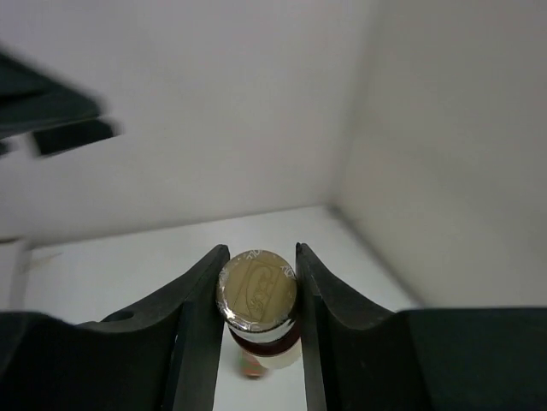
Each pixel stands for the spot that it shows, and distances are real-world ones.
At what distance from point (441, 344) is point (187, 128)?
68.5 centimetres

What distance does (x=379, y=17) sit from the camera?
69.9 centimetres

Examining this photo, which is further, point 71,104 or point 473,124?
point 473,124

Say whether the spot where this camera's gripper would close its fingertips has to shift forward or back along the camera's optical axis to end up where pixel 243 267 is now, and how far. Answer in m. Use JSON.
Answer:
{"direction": "back", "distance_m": 0.037}

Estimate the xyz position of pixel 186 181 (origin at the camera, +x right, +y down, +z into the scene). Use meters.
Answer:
(-0.191, -0.056, 0.732)

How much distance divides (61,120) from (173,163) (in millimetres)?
480

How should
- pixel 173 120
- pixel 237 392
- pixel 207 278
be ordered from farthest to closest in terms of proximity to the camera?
pixel 173 120
pixel 237 392
pixel 207 278

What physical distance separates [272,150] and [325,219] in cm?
23.0

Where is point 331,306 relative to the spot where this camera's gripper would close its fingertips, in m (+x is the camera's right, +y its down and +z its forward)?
(0.019, 0.004, -0.069)

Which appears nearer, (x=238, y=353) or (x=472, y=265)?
(x=238, y=353)

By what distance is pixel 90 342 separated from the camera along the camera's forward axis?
4.3cm

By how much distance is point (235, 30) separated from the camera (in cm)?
60.4

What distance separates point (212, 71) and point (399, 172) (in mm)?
427

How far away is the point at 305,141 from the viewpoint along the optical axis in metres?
0.797

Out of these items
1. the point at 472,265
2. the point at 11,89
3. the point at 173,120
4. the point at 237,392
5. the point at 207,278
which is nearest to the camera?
the point at 207,278

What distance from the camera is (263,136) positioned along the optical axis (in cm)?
74.6

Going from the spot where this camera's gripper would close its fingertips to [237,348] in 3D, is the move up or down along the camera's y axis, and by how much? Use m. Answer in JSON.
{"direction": "down", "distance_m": 0.208}

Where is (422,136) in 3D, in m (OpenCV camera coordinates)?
(0.283, -0.137, 0.646)

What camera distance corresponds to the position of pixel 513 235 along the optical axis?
1.711 ft

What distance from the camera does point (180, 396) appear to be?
74 mm

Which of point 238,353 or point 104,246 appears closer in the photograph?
point 238,353

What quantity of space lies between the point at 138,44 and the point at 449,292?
707mm

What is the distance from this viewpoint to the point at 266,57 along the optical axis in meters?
0.652

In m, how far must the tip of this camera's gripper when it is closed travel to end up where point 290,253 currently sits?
0.604

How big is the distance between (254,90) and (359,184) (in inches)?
13.38

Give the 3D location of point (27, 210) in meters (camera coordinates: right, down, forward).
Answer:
(-0.469, 0.004, 0.633)

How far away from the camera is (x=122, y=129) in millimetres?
620
